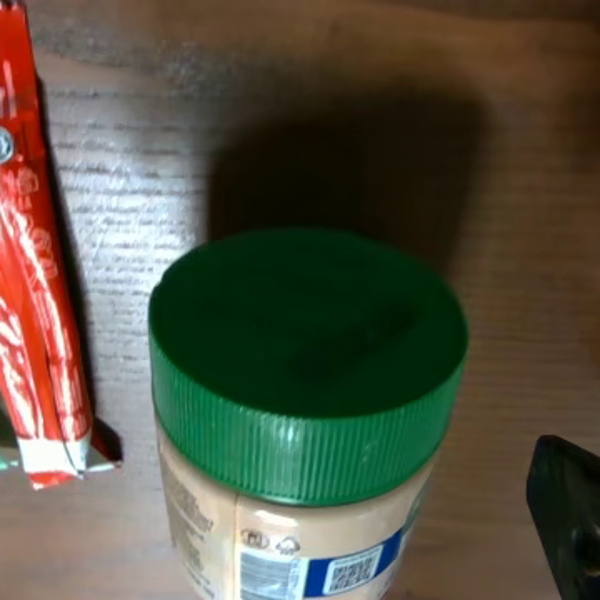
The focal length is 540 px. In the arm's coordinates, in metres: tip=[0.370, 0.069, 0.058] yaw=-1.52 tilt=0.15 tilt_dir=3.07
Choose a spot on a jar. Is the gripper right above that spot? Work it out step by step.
Jar: at (310, 335)
Spot straight below the gripper: (241, 474)
Gap right in the image ≈ 0.013 m
Gap up in the image ≈ 0.017 m
Image right, in the arm's axes = (cos(yaw), sin(yaw)) = (cos(-1.52), sin(-1.52)) = (0.051, -0.999)
Image up, in the arm's axes = (-sin(yaw), cos(yaw)) = (0.999, 0.051)
Move = gap right · image right + gap up · image up = 0.013 · (0.051, -0.999) + 0.017 · (0.999, 0.051) = (0.018, -0.012) m
New position = tip + move = (0.370, 0.069) + (0.018, -0.012) = (0.388, 0.057) m
Length of the move = √(0.018² + (-0.012)²) = 0.022 m
Lined up (within 0.02 m)? 0.022 ≥ 0.02, so no
